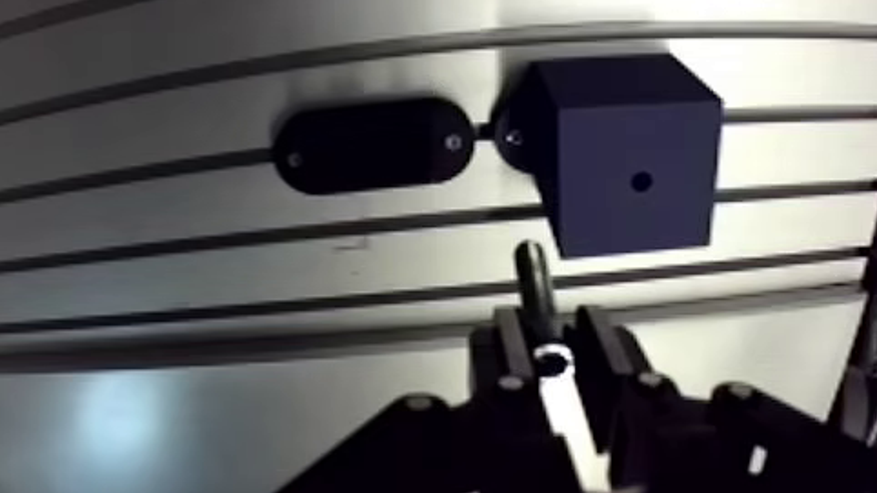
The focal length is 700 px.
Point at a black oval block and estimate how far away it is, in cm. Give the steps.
Pixel: (368, 144)
Edges: (269, 154), (476, 135)
Apparent size = sqrt((476 - 269)^2 + (154 - 135)^2) = 208 px
Physical size: about 10.6 cm
Depth = focal length * physical size / apparent size = 700 * 10.6 / 208 = 35.7 cm
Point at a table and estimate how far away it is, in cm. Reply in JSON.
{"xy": [115, 444], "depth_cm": 47.6}
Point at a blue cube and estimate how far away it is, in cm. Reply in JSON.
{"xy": [626, 155], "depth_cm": 29.0}
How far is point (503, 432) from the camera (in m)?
0.118
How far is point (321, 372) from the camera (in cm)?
43.3
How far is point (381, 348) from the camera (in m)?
0.427
